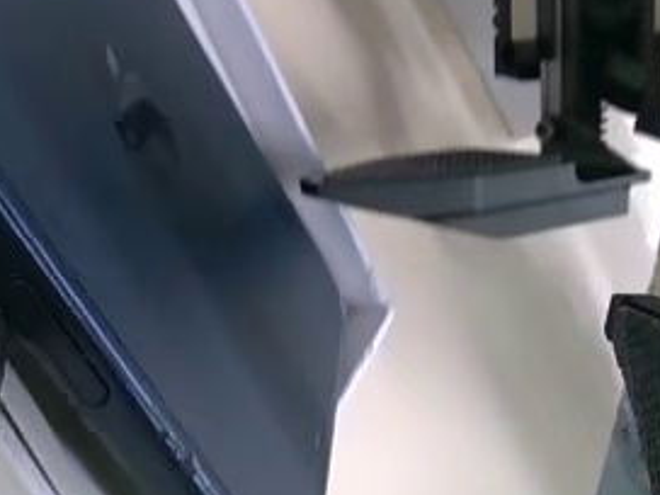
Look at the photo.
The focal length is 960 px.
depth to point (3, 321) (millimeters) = 99
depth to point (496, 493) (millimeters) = 280
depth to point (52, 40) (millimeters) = 115
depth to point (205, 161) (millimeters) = 150
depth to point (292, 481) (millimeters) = 140
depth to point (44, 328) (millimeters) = 99
